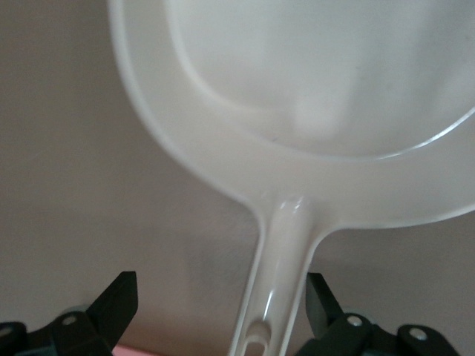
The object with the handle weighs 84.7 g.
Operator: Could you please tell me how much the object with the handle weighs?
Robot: It weighs 84.7 g.
Operator: How far ahead, along the approach direction, is the point at (311, 96) from the gripper fingers?
Robot: around 1.2 in
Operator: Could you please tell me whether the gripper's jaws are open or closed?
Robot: The gripper's jaws are open.
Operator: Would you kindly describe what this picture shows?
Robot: A shiny white object with a wide, rounded rim and a long handle is seen close up against a plain beige-grey background, with two black gripper jaws at the bottom of the view.
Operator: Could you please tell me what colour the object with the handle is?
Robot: The object with the handle is white.
